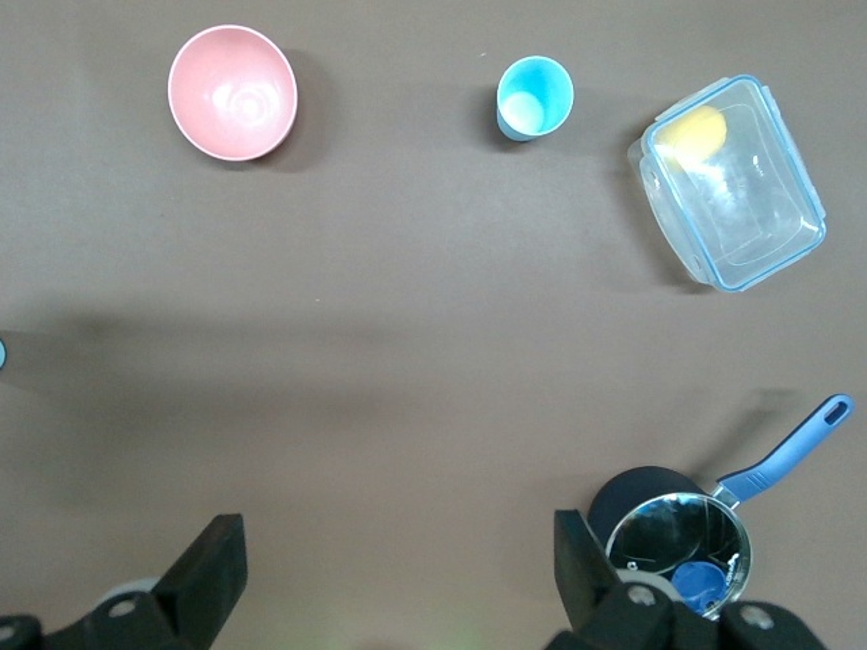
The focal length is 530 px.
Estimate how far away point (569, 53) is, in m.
0.59
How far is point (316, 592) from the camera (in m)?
0.69
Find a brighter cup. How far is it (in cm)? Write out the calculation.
Pixel: (534, 91)
Edge pixels: (535, 56), (535, 137)
Size in the image = 137 - 56 = 81 px
True size ≈ 8.5 cm
Distance from the camera = focal length · true size / size in the image = 530 · 8.5 / 81 = 55.6 cm
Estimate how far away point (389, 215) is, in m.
0.61
